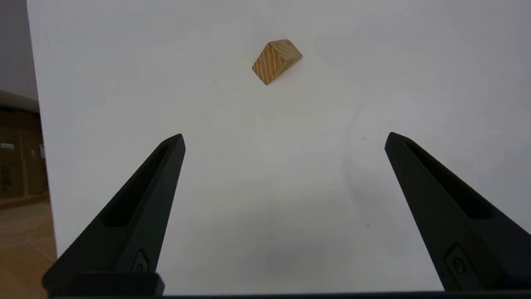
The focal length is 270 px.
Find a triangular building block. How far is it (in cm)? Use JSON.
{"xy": [276, 60], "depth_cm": 24.9}
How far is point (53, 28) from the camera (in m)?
0.291
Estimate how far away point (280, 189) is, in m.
0.259
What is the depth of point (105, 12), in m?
0.288
